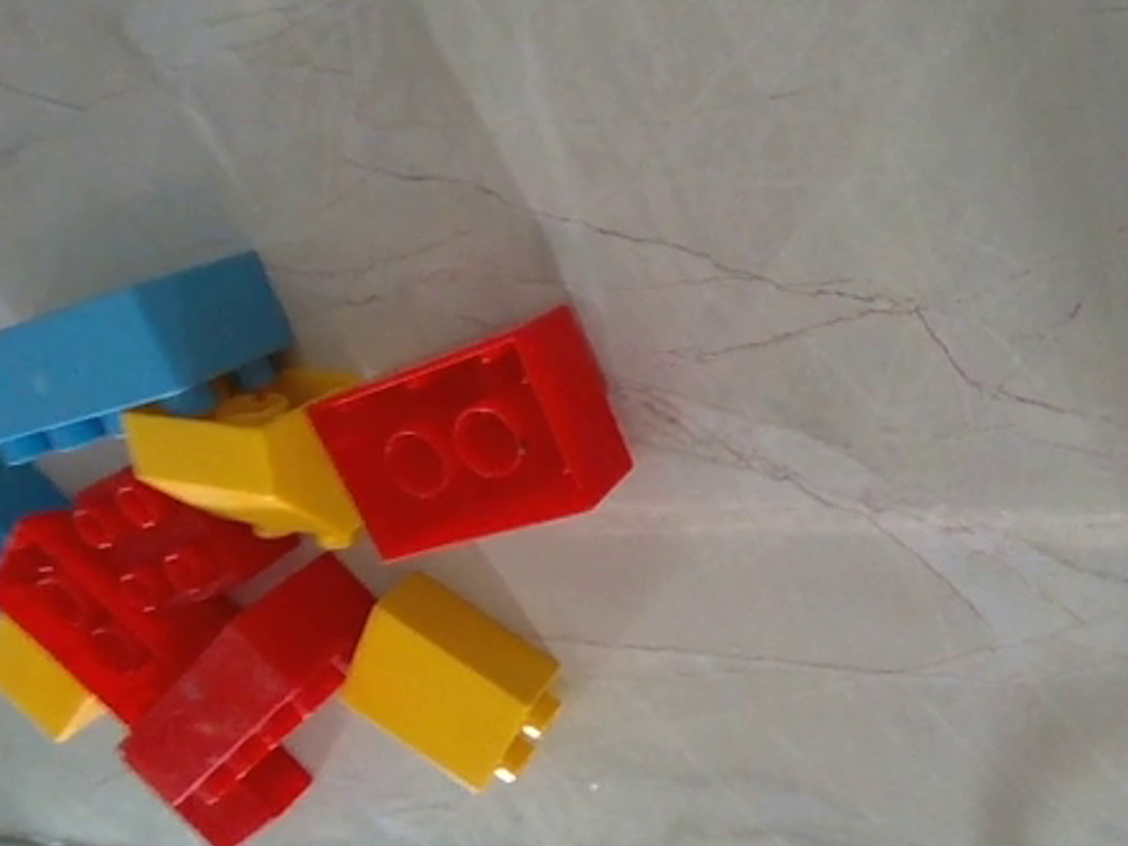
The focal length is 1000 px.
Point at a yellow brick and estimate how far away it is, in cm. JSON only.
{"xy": [443, 677], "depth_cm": 20.7}
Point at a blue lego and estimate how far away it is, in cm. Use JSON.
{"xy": [47, 384], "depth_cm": 18.2}
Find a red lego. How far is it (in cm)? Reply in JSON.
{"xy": [494, 438], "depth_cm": 17.0}
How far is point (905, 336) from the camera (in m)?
0.160
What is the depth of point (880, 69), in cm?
14.4
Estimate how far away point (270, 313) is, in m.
0.193
